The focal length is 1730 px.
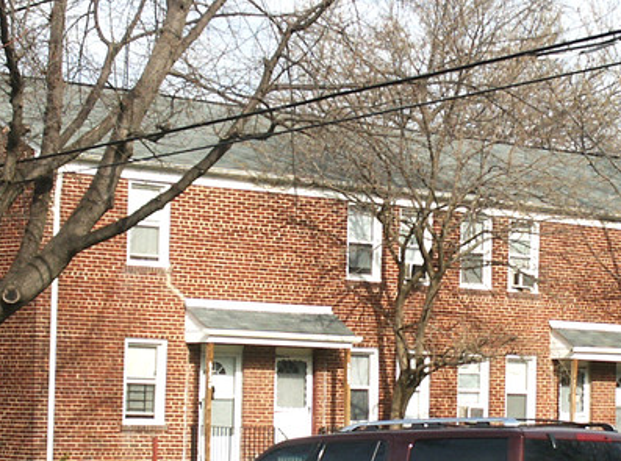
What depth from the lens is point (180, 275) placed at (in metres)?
31.3

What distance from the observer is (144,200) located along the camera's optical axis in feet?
103

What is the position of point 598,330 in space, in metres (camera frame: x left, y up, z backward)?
(-6.18, -2.14, -36.73)

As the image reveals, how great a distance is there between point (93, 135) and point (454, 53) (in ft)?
29.7

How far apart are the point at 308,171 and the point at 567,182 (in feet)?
18.8

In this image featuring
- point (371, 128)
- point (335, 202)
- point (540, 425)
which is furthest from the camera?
point (335, 202)

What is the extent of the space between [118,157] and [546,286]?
53.6ft

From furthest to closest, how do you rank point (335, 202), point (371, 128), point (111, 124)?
point (335, 202)
point (371, 128)
point (111, 124)

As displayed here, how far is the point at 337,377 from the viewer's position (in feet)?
108

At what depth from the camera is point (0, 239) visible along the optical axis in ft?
104

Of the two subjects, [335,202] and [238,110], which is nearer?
[238,110]

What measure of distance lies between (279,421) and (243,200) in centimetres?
417

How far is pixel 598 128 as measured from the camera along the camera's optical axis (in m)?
35.4

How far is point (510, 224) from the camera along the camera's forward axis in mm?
32421

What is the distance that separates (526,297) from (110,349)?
9.62 metres

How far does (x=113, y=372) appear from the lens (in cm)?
3061

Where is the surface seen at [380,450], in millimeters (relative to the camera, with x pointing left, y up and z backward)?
(-509, -1608, -12551)

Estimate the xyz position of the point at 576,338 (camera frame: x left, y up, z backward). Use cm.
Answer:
(-558, -226, -3594)

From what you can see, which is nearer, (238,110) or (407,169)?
(238,110)

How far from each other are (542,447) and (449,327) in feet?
74.4

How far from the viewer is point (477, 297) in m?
35.1

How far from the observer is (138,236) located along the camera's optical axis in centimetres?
3108

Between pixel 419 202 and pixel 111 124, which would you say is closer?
pixel 111 124
